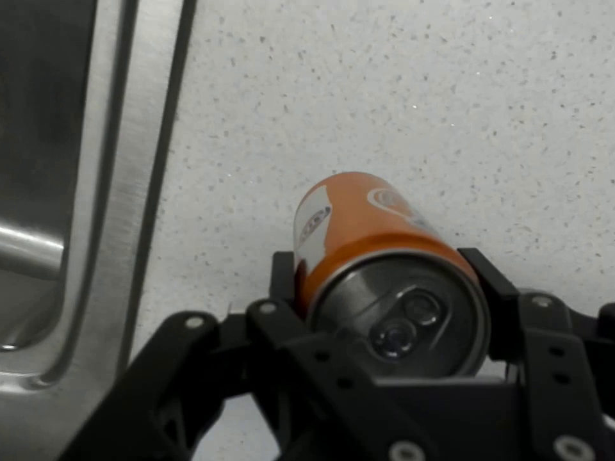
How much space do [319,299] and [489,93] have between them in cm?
18.2

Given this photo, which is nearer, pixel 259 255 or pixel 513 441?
pixel 513 441

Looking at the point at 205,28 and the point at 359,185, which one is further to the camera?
the point at 205,28

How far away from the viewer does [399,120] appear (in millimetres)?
263

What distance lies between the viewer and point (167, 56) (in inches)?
9.48

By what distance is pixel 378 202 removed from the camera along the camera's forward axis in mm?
164

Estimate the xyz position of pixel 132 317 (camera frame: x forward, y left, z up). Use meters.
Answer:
(0.299, 0.113, -0.056)

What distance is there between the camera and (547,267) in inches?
11.42

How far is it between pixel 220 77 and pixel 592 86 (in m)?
0.199

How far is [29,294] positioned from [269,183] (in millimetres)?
236

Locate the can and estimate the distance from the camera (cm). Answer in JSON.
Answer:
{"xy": [362, 220], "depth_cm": 15.0}

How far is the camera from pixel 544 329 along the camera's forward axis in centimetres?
11.6

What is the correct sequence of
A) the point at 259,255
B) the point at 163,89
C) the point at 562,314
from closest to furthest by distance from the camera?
the point at 562,314 → the point at 163,89 → the point at 259,255

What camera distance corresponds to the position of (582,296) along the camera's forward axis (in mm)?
296

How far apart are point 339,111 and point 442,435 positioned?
204 mm

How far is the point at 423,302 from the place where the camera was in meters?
0.137

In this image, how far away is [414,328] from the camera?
0.138 m

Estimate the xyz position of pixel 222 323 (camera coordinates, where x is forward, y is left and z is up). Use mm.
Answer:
(124, 23, -25)
